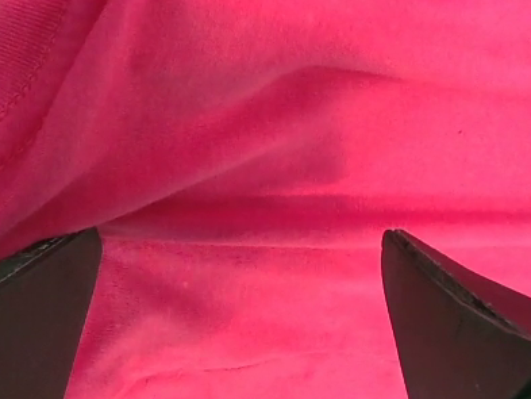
**Question:** what's the side-to-side gap from the fingers to the cloth located at (247, 61)
Reply in plain English.
**Answer:** To line the gripper up with the cloth located at (247, 61), it needs to move 3 mm to the right.

